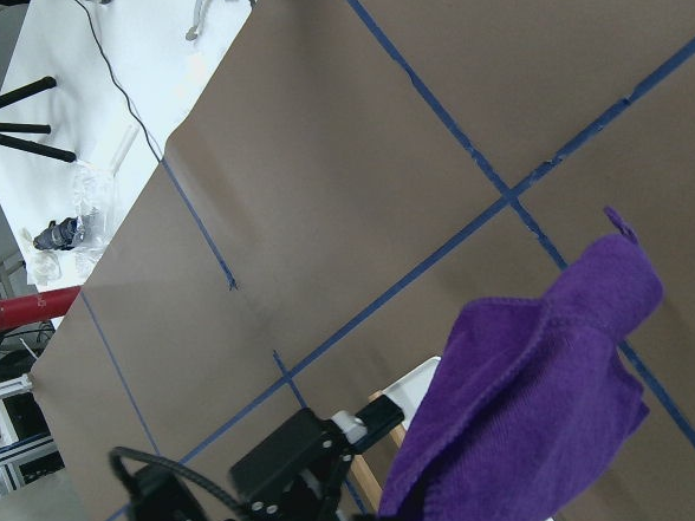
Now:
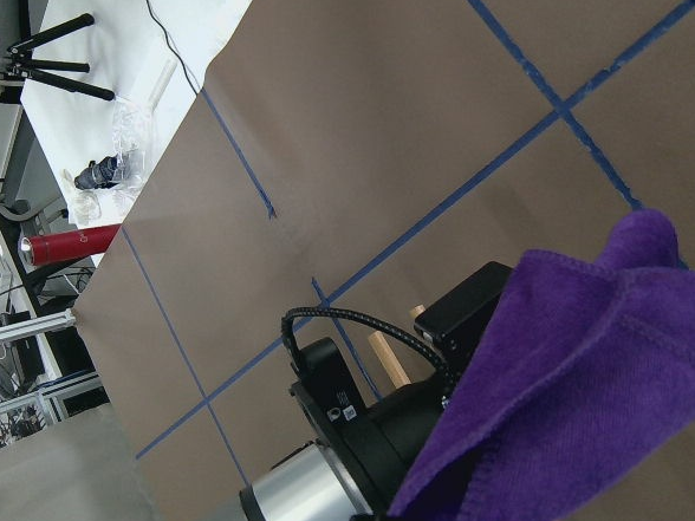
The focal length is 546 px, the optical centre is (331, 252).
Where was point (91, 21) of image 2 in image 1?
[53, 84]
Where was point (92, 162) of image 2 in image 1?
[53, 222]
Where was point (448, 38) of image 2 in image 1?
[400, 124]
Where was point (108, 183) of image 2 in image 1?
[67, 246]
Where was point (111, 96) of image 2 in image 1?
[73, 158]
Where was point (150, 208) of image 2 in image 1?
[110, 274]
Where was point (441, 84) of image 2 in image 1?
[395, 167]
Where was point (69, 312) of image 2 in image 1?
[25, 378]
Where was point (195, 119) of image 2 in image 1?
[156, 187]
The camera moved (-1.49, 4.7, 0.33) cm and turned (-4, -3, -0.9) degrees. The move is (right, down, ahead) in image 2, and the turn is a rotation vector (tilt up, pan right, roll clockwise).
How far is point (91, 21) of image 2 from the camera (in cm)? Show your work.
Match in image 1: (53, 84)
Lens distortion: small
Without the rotation = (53, 84) rotated by (4, 3, 0.9) degrees = (85, 42)
Disparity in y = 42 − 21 = 21 px
Pixels from centre = 42 − 252 = -210 px
Depth = (focal length × move down − pixels from centre × move ahead) / disparity = (546 × 4.7 − (-210) × 0.33) / 21 = (2566.2 − (-69.3)) / 21 = 2635.5 / 21 = 125.5 cm
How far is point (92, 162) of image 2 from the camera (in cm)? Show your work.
Match in image 1: (53, 222)
Lens distortion: small
Without the rotation = (53, 222) rotated by (4, 3, 0.9) degrees = (87, 181)
Disparity in y = 181 − 162 = 19 px
Pixels from centre = 181 − 252 = -71 px
Depth = (focal length × move down − pixels from centre × move ahead) / disparity = (546 × 4.7 − (-71) × 0.33) / 19 = (2566.2 − (-23.43)) / 19 = 2589.63 / 19 = 136.3 cm
